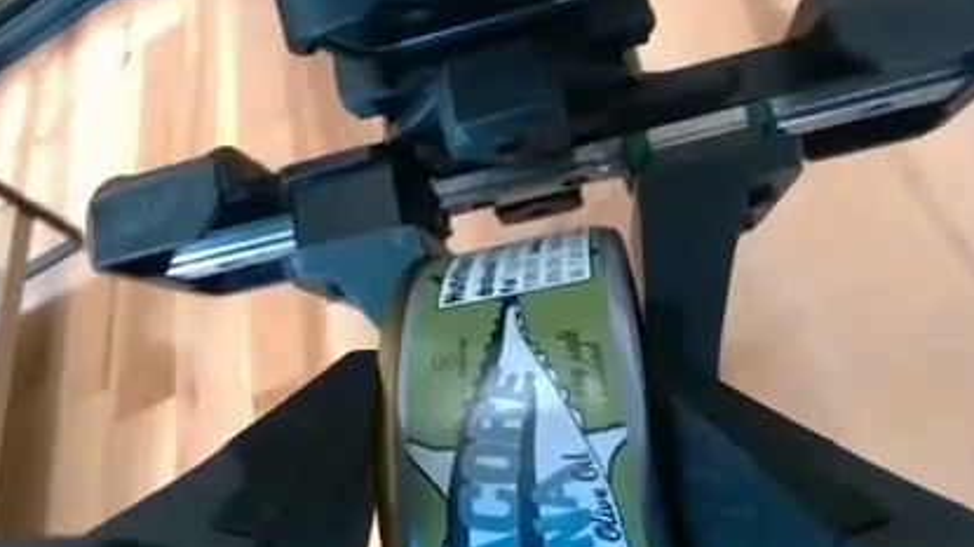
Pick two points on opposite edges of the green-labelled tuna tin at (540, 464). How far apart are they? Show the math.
Actual size ≈ 3.1 cm
Edges: (388, 490), (647, 447)
Apparent size = √((647 − 388)² + (490 − 447)²) = 263 px
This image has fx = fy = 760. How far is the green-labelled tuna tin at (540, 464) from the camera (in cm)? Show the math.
Depth = focal length × actual size ÷ apparent size = 760 × 3.1 ÷ 263 = 9.0 cm
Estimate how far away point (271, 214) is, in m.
0.158
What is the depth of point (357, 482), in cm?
8.5
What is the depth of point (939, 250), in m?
0.231
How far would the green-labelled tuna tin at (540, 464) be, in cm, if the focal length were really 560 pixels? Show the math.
Depth = focal length × actual size ÷ apparent size = 560 × 3.1 ÷ 263 = 6.6 cm
